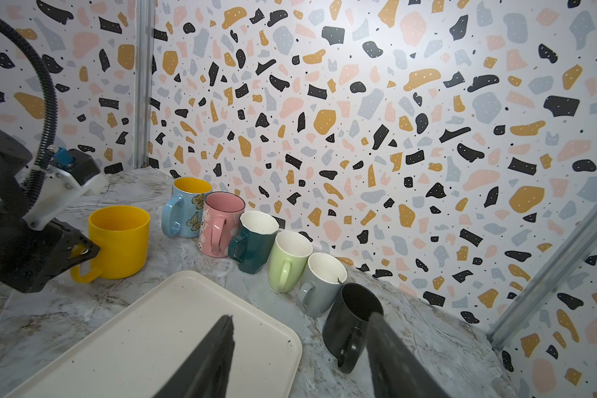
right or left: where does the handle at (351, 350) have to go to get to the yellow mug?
Left

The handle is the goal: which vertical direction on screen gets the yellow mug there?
Down

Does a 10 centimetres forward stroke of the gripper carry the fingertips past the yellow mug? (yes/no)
No

